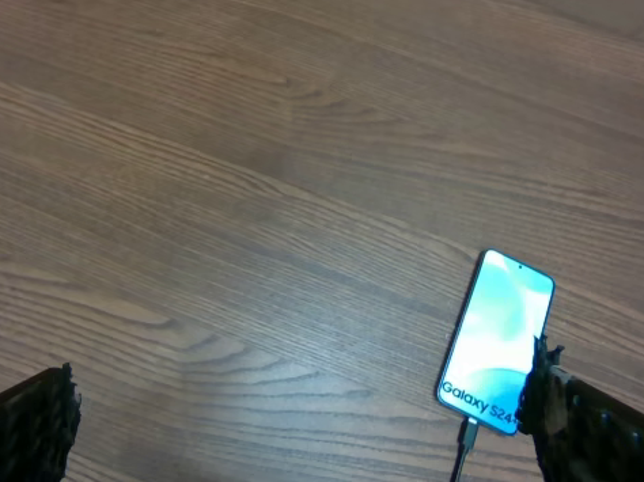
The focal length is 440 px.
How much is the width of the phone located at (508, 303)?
about 71 mm
